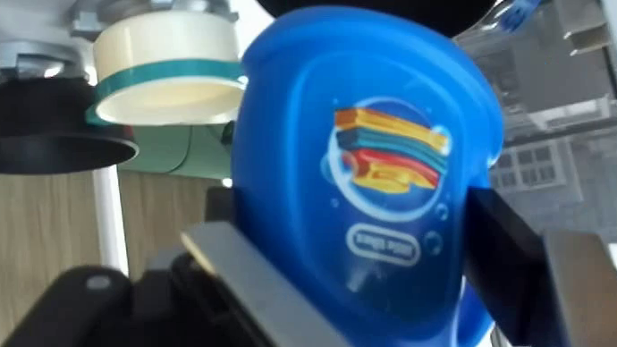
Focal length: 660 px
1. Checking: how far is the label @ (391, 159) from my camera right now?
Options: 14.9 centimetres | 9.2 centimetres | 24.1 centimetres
14.9 centimetres
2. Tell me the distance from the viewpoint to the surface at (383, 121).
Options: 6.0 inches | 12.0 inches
6.0 inches
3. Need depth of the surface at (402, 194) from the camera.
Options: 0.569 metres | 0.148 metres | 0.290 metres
0.148 metres
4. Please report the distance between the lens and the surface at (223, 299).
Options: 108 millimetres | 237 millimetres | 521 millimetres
108 millimetres
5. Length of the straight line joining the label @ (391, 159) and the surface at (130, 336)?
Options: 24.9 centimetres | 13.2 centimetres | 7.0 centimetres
7.0 centimetres
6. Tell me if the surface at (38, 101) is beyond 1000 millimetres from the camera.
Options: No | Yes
No
